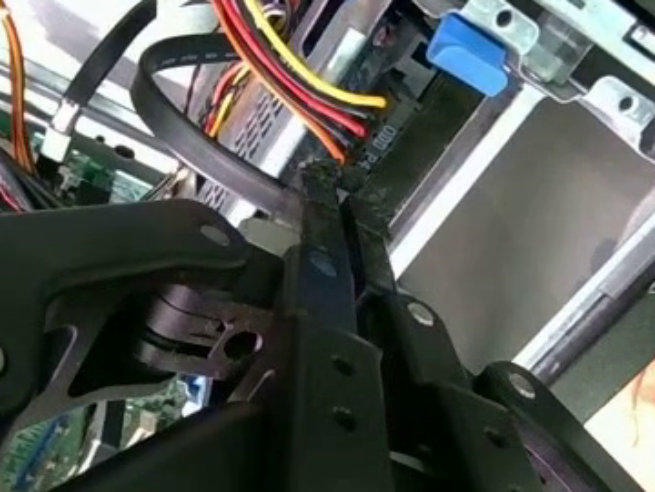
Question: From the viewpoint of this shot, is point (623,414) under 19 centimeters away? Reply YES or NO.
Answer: NO

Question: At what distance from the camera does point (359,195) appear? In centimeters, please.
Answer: 15.6 centimeters

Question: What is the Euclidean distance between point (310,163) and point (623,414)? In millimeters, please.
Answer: 334 millimeters

